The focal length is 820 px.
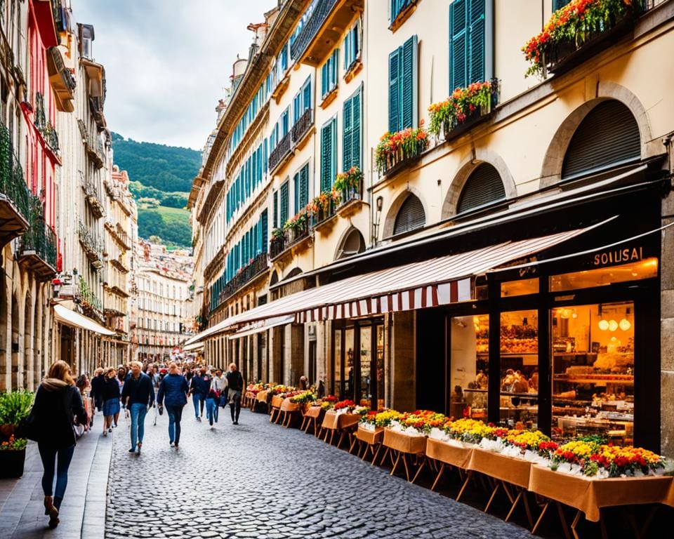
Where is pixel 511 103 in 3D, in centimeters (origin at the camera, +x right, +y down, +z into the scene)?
(279, -265, 1310)

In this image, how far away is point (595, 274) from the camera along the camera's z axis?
10930 mm

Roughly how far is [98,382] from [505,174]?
39.1 ft

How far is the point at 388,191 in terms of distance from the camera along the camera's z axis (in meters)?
18.6

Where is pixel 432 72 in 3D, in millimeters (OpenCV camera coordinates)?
(1874, -3879, 16141)

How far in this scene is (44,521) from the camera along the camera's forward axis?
8.20 metres

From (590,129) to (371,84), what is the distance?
9093mm

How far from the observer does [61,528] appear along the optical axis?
7953 mm

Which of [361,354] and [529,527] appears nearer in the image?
[529,527]

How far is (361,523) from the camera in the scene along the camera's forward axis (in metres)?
8.82

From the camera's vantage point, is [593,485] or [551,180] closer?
[593,485]

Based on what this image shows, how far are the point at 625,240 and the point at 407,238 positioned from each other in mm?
8612

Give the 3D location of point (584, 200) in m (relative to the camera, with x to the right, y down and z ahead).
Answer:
(3.05, -0.85, 10.10)

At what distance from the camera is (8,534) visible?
7.60m

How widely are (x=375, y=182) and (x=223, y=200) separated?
34000 mm

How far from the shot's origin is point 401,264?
16969 mm

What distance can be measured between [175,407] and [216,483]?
5148 mm

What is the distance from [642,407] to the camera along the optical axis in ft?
32.2

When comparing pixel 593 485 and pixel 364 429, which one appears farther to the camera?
pixel 364 429

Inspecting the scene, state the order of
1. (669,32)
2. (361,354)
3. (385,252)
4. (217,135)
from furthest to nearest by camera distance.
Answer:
(217,135) > (361,354) > (385,252) > (669,32)

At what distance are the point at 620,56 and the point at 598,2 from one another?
0.75 meters

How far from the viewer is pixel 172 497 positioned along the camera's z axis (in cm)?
1019

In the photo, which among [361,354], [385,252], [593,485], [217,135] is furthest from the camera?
[217,135]
